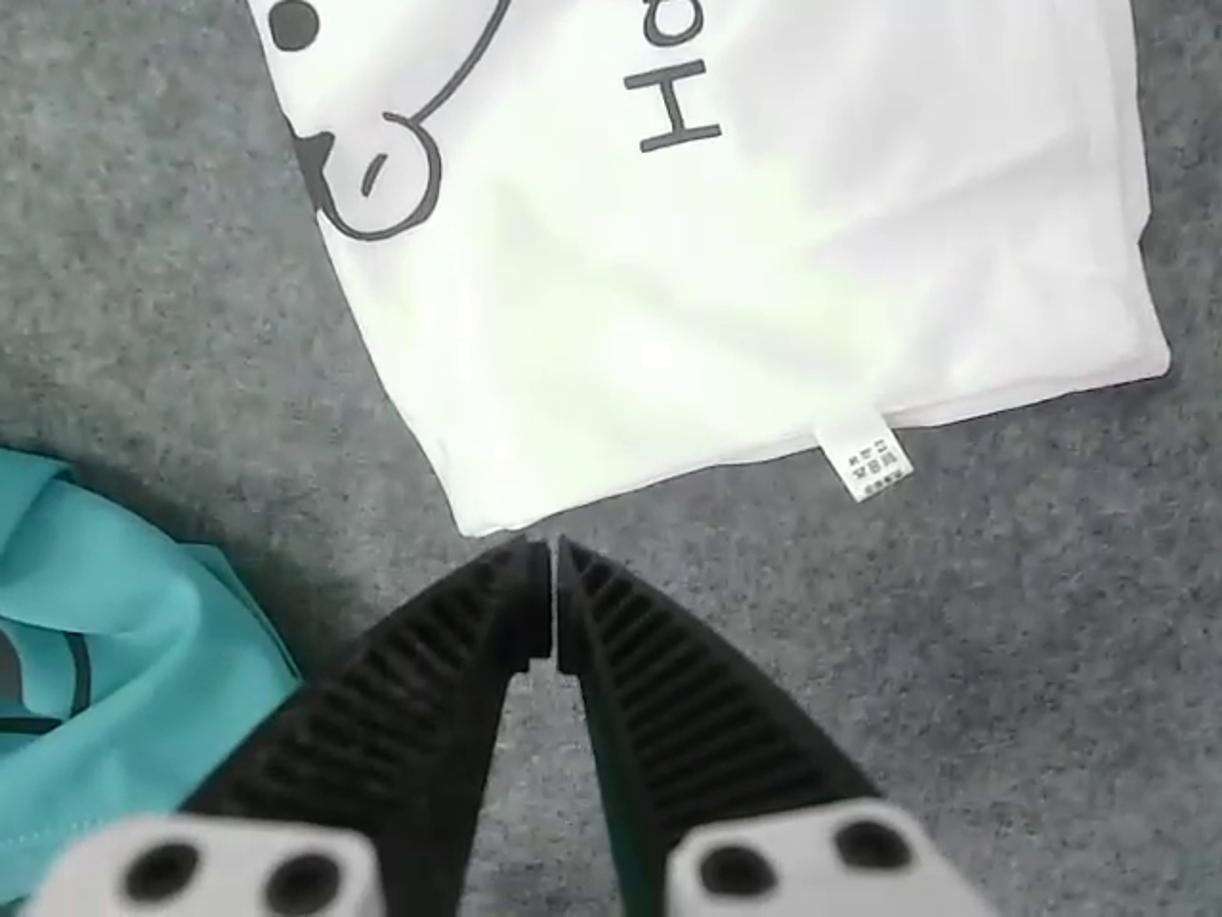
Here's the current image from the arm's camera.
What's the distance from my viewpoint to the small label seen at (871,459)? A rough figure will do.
18 centimeters

